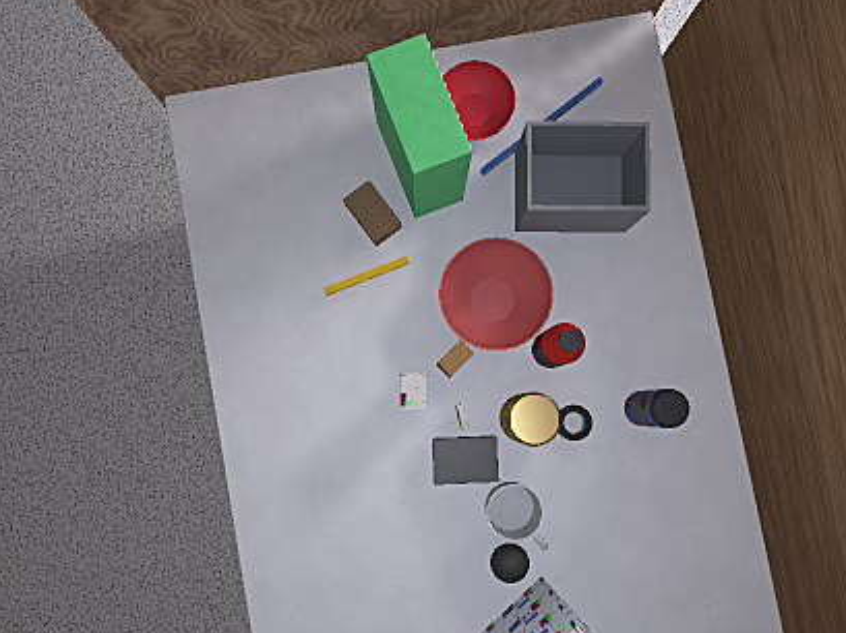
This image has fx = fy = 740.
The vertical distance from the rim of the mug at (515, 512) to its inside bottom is 6.1cm.
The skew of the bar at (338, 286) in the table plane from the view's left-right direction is 22 deg.
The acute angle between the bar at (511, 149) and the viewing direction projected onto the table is 51 deg.
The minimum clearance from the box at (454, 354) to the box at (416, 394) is 2.3cm.
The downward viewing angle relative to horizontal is 83 deg.
